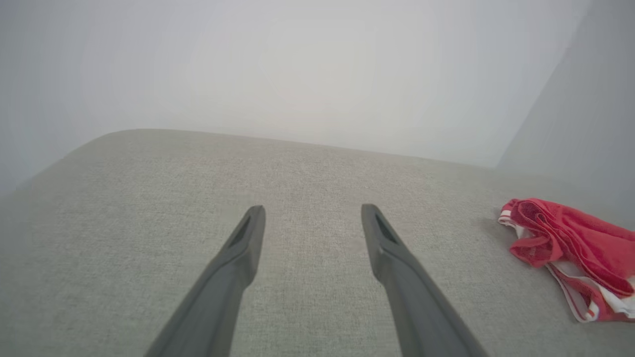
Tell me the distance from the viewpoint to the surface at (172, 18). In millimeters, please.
roughly 508 millimeters

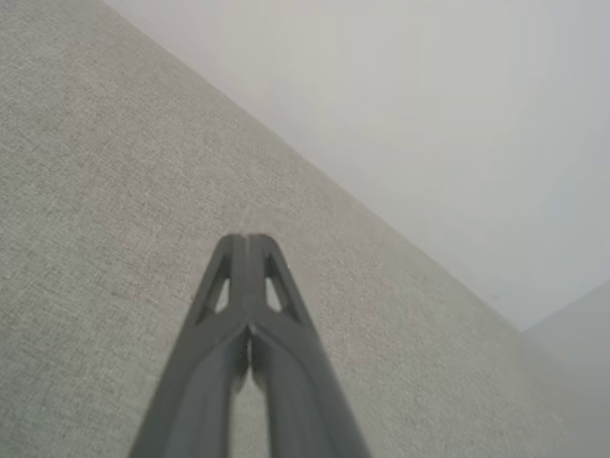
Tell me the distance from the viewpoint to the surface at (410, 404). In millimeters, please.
roughly 320 millimeters

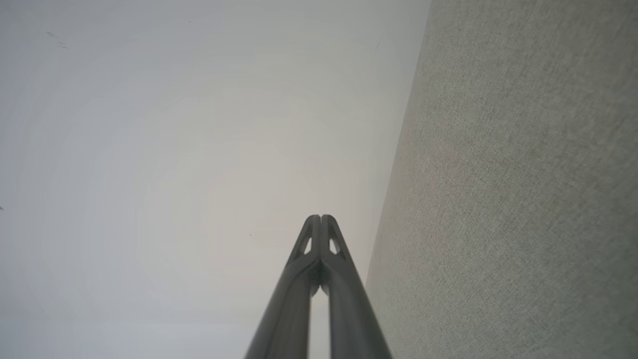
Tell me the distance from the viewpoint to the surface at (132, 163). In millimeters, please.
roughly 563 millimeters

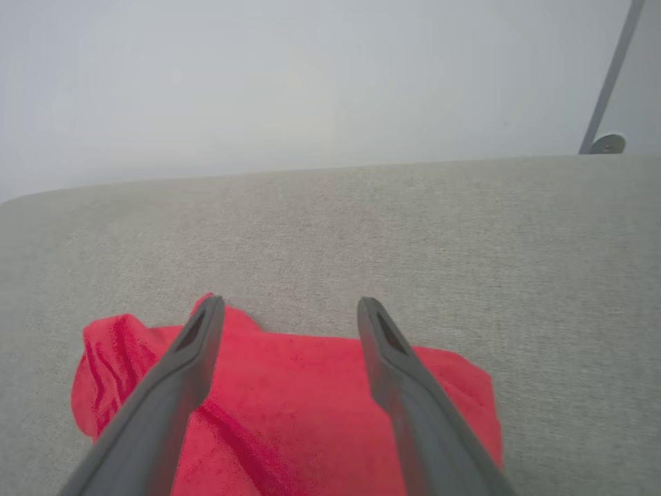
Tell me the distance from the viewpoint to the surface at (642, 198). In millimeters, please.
roughly 292 millimeters

